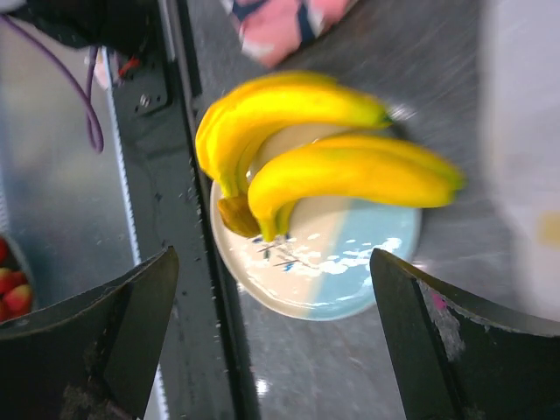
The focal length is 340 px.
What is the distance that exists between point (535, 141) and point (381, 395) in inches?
9.64

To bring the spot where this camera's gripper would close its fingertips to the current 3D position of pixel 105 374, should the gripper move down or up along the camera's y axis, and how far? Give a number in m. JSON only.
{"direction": "down", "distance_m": 0.021}

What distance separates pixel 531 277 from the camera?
0.811 feet

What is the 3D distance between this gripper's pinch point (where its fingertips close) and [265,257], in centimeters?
20.2

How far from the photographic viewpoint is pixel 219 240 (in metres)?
0.369

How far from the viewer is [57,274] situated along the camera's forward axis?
55.5 cm

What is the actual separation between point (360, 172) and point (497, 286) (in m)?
0.145

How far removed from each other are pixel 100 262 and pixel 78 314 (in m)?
0.471

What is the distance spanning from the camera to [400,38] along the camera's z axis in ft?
0.913

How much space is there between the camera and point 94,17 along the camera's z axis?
0.337 metres

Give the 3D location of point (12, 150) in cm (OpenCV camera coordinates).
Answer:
(-47.4, -10.9, 60.4)

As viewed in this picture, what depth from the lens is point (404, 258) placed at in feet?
0.920

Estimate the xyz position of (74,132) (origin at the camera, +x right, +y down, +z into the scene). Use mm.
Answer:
(-306, -118, 509)

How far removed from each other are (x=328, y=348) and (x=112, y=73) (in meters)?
0.436

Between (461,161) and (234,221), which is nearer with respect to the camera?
(461,161)

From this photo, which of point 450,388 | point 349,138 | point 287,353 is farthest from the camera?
point 287,353

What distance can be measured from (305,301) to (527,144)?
0.221m

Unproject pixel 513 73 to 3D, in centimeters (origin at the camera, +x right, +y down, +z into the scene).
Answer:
(16.9, -9.8, 24.3)

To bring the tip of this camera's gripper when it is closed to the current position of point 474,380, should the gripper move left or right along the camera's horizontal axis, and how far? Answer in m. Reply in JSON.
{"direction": "right", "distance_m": 0.044}

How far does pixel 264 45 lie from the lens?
308mm

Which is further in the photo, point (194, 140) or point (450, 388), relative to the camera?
point (194, 140)

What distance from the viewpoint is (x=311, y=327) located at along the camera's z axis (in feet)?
1.113

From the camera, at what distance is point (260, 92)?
25.7 centimetres

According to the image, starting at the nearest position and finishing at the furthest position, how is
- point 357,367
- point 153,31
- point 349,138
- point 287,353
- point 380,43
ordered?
point 349,138 < point 380,43 < point 357,367 < point 287,353 < point 153,31

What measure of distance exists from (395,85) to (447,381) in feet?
0.832

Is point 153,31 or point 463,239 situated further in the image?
point 153,31

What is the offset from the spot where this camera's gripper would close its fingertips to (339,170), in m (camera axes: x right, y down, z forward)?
(0.042, -0.048, 0.080)
